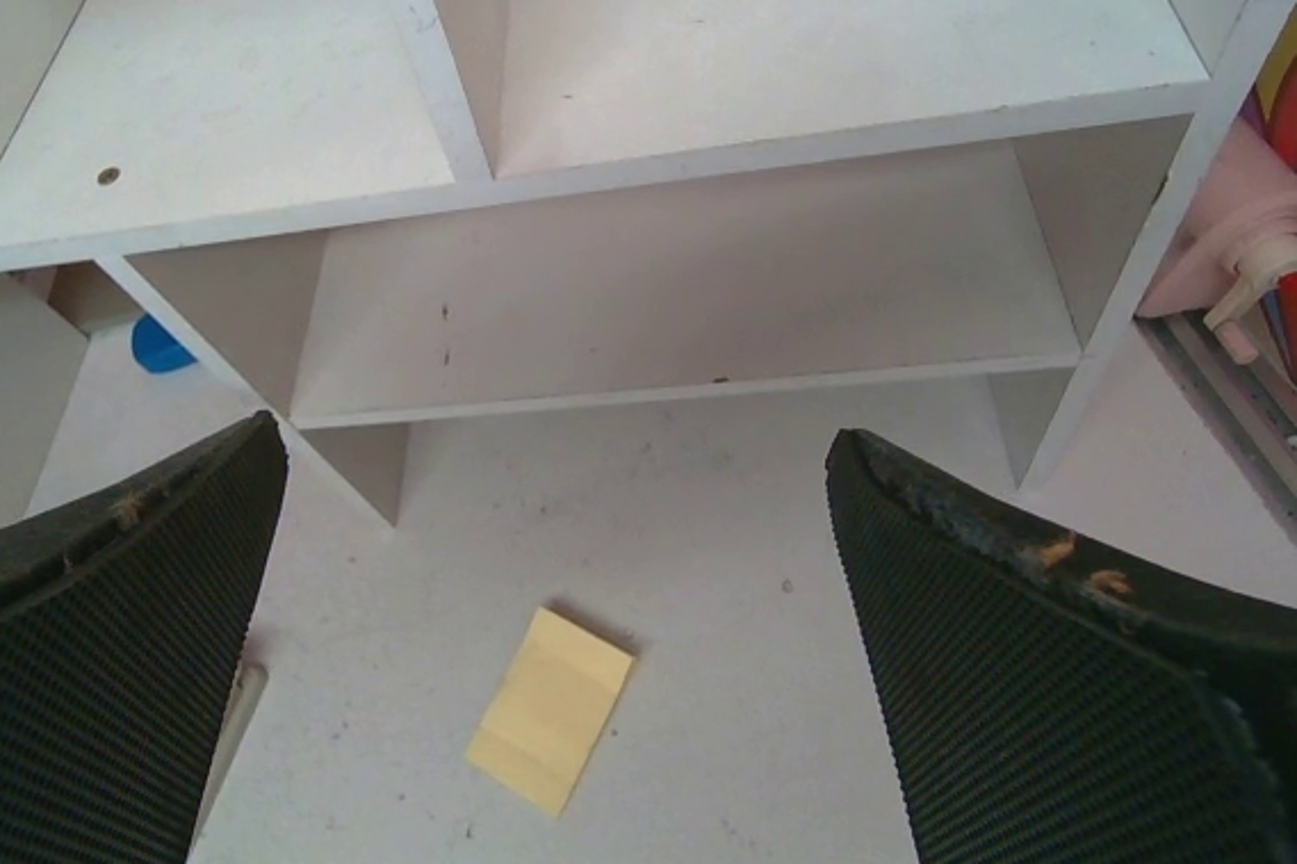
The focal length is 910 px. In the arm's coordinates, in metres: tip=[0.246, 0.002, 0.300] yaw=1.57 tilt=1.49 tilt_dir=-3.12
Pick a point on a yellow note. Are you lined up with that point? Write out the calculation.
Yellow note: pixel (564, 680)
Going straight down, the gripper lands at: (720, 762)
Error right in the image: about -0.067 m
Error up in the image: about 0.035 m
Image right, in the arm's axes = (cos(yaw), sin(yaw)) = (cos(1.57), sin(1.57)) = (0.001, 1.000)
Image up, in the arm's axes = (-sin(yaw), cos(yaw)) = (-1.000, 0.001)
Move = error right * image right + error up * image up = -0.067 * (0.001, 1.000) + 0.035 * (-1.000, 0.001) = (-0.035, -0.067) m
New position = tip + move = (0.246, 0.002) + (-0.035, -0.067) = (0.211, -0.065) m
Length of the move = sqrt((-0.035)^2 + (-0.067)^2) = 0.076 m
Lined up (within 0.02 m)? 0.076 >= 0.02, so no
